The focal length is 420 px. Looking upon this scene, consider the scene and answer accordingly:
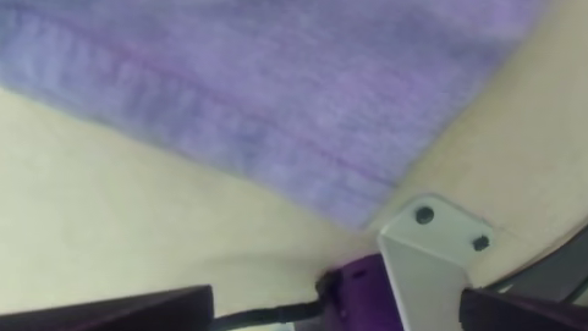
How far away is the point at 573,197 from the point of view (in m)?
0.165

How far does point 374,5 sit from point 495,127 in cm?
6.5

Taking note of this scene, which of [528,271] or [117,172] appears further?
[528,271]

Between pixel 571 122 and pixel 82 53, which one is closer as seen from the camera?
pixel 82 53

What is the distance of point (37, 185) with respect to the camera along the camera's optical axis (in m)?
0.133

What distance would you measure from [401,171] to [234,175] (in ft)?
0.191

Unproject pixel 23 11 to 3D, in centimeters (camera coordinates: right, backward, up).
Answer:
(-7.7, -9.5, 4.4)

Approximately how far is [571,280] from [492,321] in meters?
0.174

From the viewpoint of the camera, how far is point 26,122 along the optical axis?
117 millimetres

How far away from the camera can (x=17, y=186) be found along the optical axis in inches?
5.22

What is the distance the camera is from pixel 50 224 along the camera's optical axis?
146mm

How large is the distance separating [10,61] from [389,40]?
11.3 cm

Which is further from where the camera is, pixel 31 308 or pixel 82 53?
pixel 31 308

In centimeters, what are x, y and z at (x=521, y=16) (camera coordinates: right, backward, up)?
(6.8, -11.0, 4.7)

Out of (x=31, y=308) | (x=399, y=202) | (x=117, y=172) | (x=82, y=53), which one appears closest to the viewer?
(x=82, y=53)

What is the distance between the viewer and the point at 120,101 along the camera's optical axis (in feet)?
0.388

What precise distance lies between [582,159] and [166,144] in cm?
16.4

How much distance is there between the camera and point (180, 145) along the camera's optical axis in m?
0.130

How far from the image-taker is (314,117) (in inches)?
5.06

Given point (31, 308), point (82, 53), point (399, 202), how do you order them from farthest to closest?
point (31, 308) → point (399, 202) → point (82, 53)

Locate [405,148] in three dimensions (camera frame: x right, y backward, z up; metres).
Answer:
(0.037, -0.139, 0.006)

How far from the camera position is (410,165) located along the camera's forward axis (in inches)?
5.68

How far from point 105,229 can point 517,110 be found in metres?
0.158
